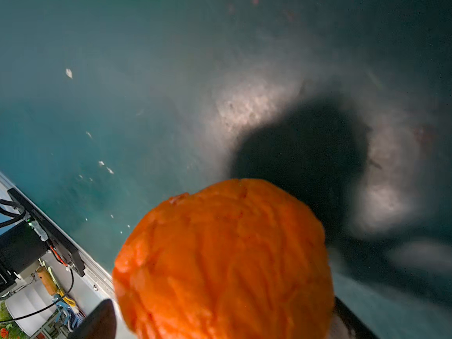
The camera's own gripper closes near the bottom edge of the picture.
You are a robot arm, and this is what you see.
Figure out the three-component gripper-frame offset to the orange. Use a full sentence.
It's 0.3 cm to the right, 3.0 cm up and 1.3 cm back.
